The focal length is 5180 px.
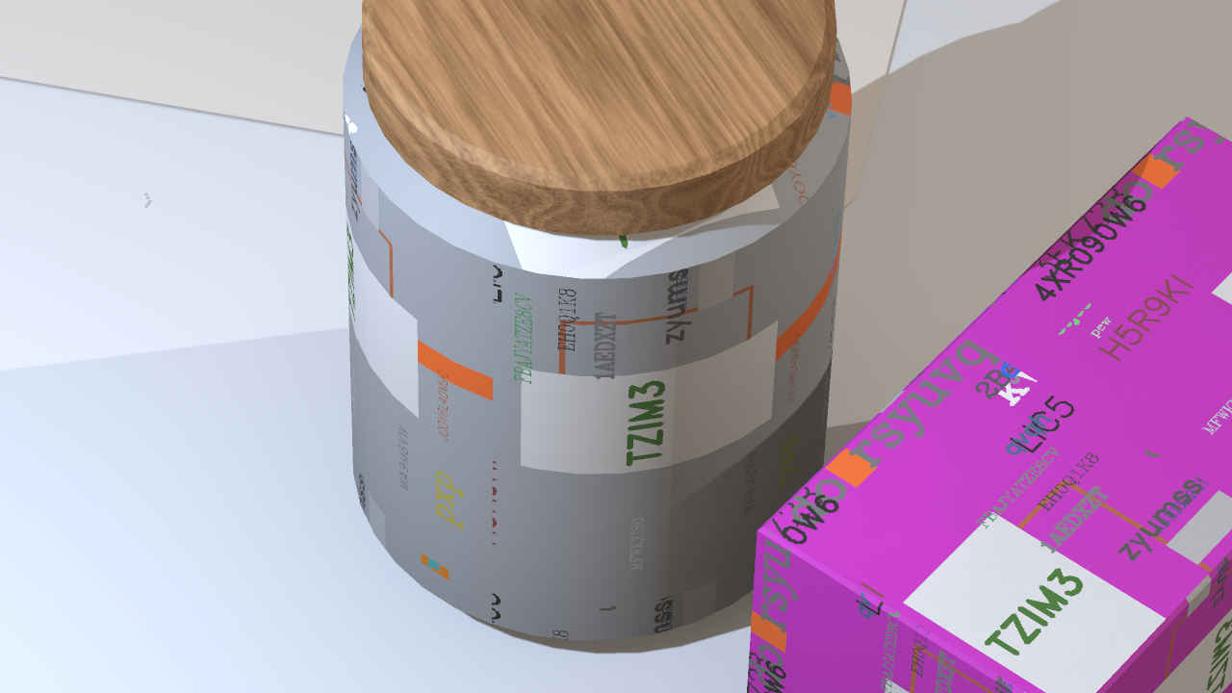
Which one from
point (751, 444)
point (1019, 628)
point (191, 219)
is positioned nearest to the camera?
point (1019, 628)

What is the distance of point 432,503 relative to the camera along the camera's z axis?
94.3 centimetres

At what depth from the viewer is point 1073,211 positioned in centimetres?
103.8

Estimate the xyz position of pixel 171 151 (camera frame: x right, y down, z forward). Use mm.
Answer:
(-89, -39, 1044)

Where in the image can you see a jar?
[590, 295]

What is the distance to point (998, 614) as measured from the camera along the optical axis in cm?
87.6

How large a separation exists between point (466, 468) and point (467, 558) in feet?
0.09

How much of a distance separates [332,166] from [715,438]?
15.1 centimetres

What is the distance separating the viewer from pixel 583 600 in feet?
3.11

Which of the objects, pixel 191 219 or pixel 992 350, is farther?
pixel 191 219

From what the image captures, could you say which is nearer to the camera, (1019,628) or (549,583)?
(1019,628)

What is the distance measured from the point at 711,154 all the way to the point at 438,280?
0.06 m

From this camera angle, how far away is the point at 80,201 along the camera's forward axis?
1035 millimetres

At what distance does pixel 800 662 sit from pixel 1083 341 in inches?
3.01

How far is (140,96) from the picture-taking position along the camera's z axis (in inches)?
41.46

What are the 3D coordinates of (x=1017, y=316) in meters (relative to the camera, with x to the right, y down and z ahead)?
(0.071, -0.005, 0.920)

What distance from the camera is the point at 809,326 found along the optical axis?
92.5cm

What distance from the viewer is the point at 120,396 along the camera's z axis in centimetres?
100.1
